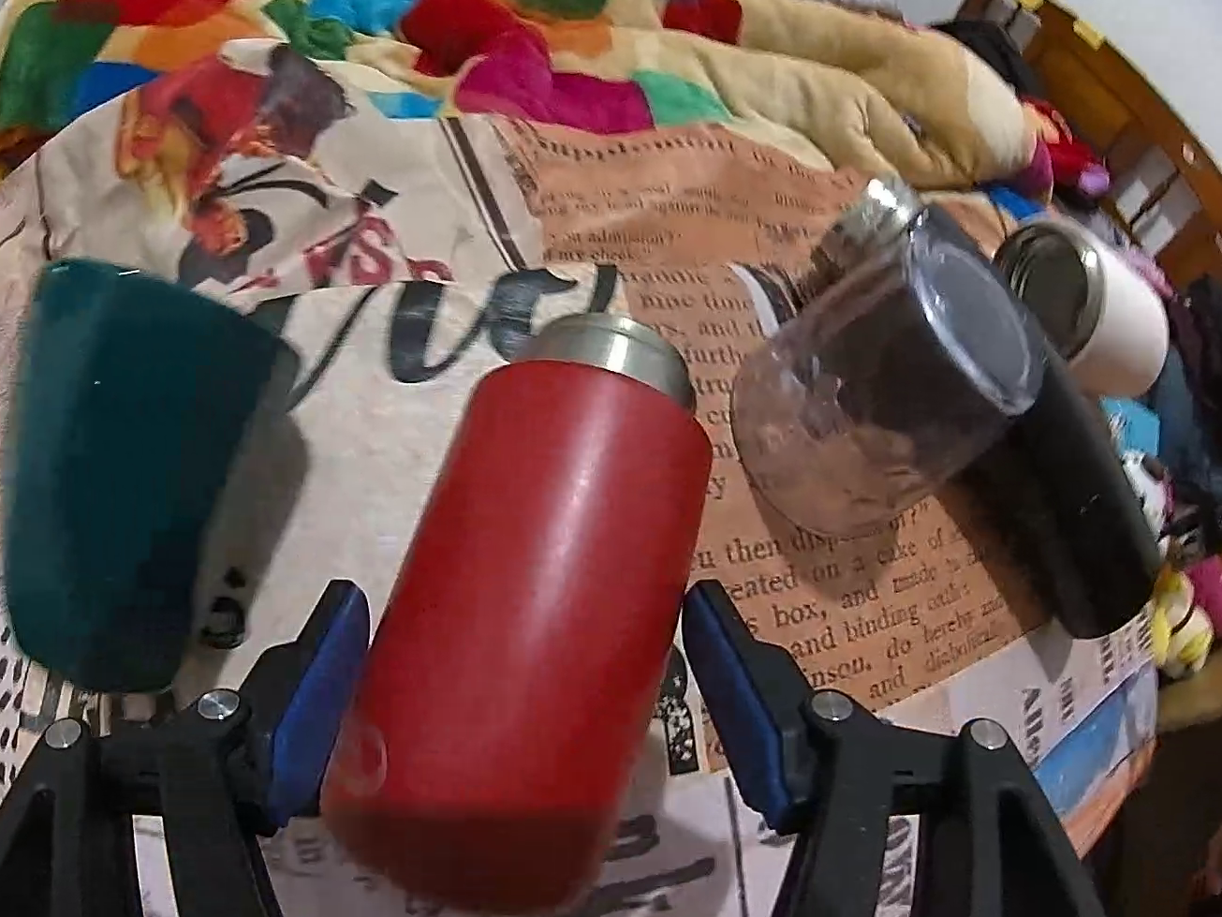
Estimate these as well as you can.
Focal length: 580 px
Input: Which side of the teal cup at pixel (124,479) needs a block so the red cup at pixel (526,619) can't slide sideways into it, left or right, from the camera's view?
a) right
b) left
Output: a) right
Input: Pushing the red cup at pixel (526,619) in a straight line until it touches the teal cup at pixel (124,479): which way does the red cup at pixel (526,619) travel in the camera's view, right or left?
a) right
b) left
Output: b) left
